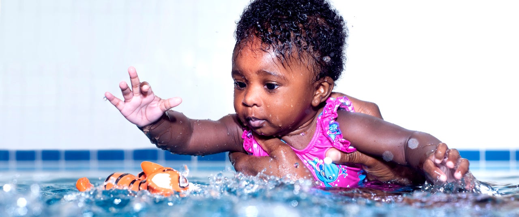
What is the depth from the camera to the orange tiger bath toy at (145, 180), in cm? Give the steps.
Opposite edges: (77, 180), (189, 186)
Physical span across the line of sight ≈ 13.1 cm
Span in the image = √((189 - 77)² + (186 - 180)²) = 112 px
Focal length ≈ 960 px
Depth = focal length × physical span / span in the image = 960 × 13.1 / 112 = 112.3 cm
